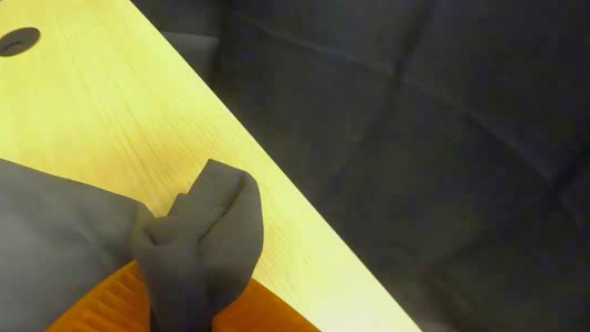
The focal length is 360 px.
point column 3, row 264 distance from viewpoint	13.7 centimeters
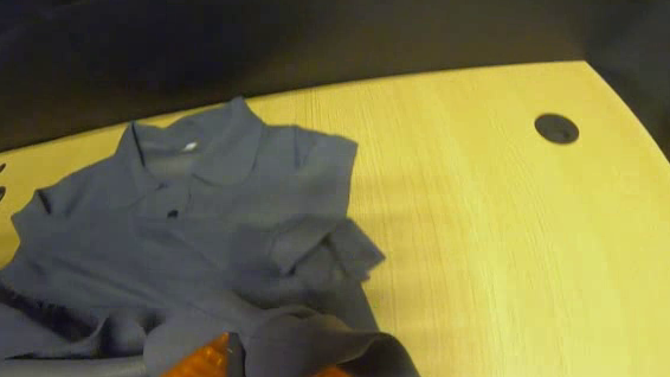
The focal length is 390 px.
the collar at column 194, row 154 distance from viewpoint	41.9 centimeters
